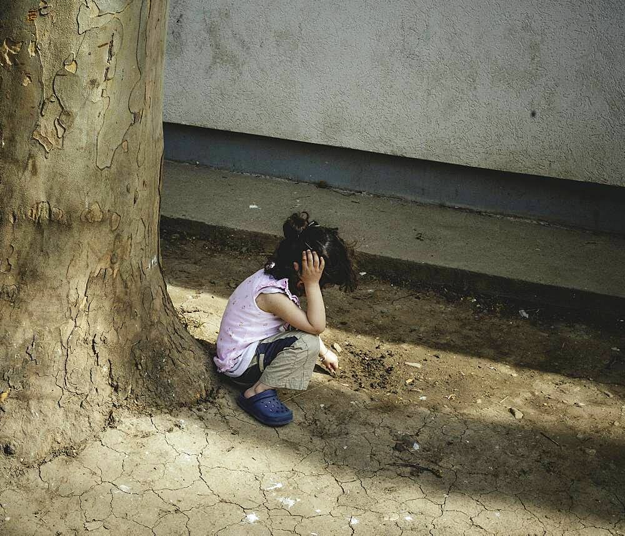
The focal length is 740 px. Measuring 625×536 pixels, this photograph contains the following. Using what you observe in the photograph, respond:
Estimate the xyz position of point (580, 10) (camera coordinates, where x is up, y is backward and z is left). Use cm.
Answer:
(177, -507, -184)

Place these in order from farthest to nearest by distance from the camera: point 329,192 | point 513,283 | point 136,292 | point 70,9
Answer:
point 329,192 → point 513,283 → point 136,292 → point 70,9

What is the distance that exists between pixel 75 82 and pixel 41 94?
0.12 meters

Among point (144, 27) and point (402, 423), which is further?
point (402, 423)

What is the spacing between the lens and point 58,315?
2818 millimetres

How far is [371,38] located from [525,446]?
3433 mm

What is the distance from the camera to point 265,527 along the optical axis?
2.64m

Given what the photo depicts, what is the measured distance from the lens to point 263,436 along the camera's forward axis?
3.13 m

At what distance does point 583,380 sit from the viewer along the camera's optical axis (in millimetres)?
3879

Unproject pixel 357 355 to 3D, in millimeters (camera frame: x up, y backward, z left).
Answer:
(-468, -3934, -242)

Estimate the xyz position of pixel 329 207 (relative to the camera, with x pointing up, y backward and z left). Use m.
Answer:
(0.46, -5.64, -0.13)

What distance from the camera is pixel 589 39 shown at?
5129 millimetres

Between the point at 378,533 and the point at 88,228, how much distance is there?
155cm

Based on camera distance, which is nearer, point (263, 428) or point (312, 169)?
point (263, 428)

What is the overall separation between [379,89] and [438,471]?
343 centimetres

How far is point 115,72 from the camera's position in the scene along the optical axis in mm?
2650

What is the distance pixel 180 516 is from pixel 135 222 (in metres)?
1.15

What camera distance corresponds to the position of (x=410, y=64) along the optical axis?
5.53 m

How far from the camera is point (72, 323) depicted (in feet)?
9.37

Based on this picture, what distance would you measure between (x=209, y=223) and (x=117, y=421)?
238 cm

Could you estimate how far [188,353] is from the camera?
330cm

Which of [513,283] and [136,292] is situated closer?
[136,292]

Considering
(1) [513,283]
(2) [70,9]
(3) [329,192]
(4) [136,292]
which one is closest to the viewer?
(2) [70,9]
